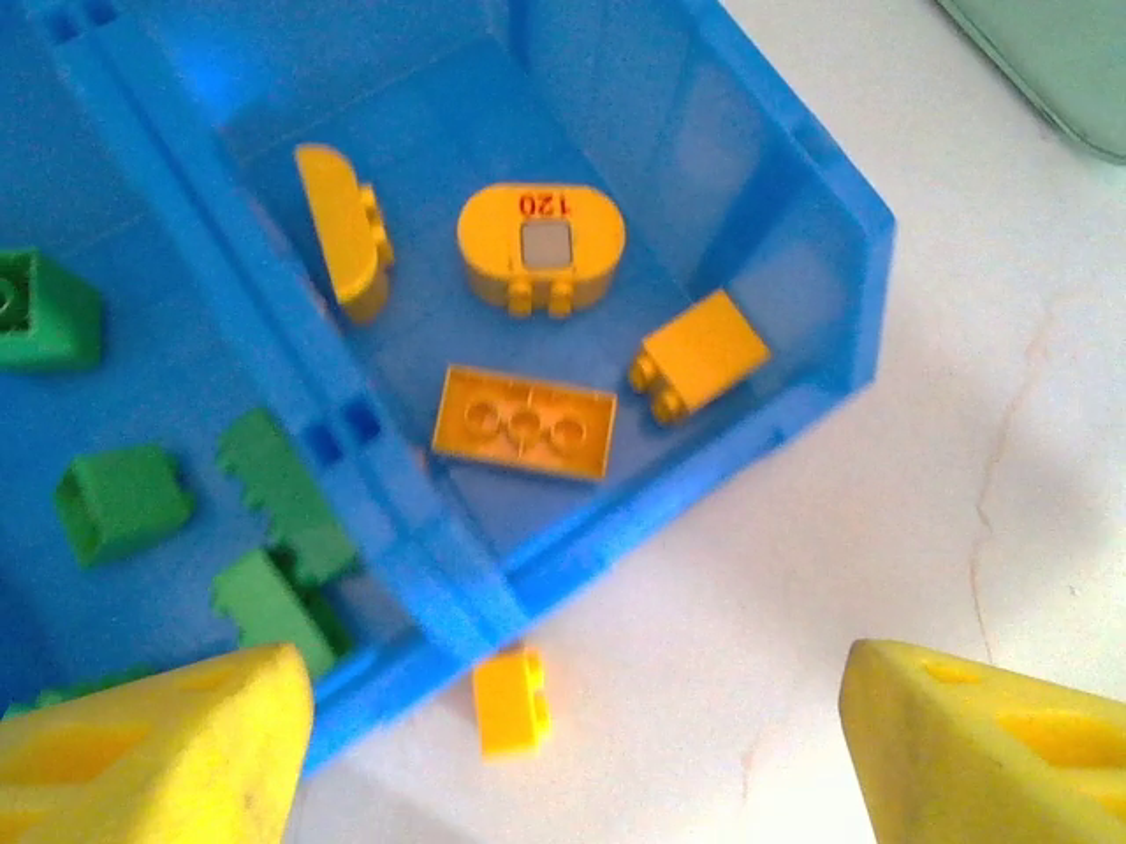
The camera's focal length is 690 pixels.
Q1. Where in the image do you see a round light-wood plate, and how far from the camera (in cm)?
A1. I can't tell, because I don't see any round light-wood plate.

